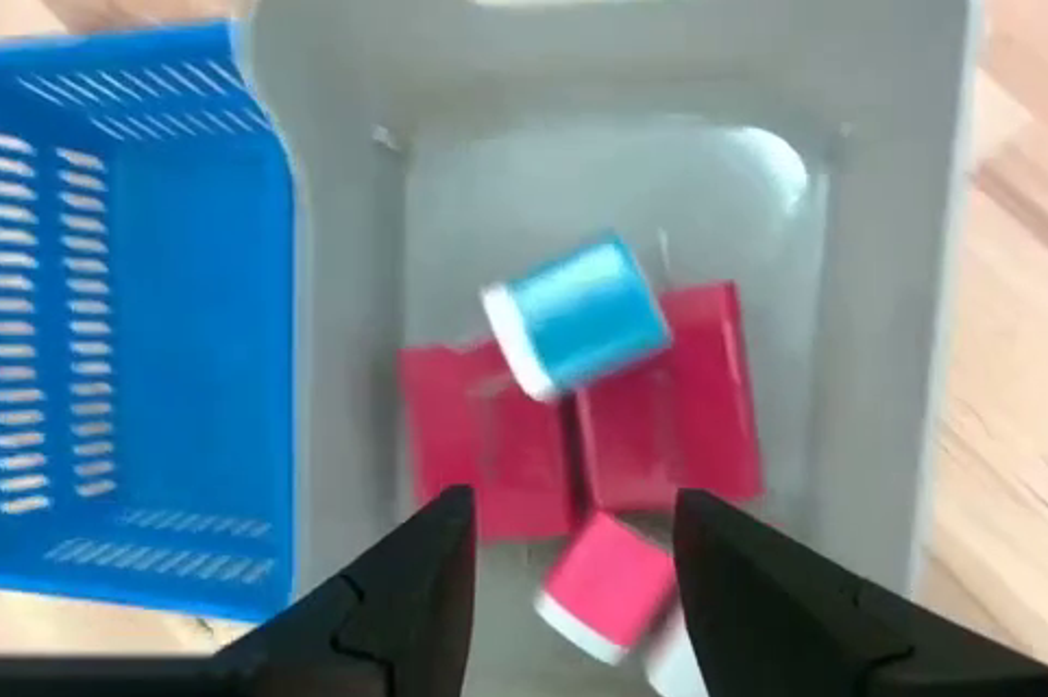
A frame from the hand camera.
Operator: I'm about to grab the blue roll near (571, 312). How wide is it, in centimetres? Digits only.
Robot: 3.6
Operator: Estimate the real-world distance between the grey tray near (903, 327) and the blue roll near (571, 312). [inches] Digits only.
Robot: 2.6
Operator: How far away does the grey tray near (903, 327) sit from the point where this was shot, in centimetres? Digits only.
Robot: 13.3
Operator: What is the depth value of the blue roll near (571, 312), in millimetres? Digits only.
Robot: 156
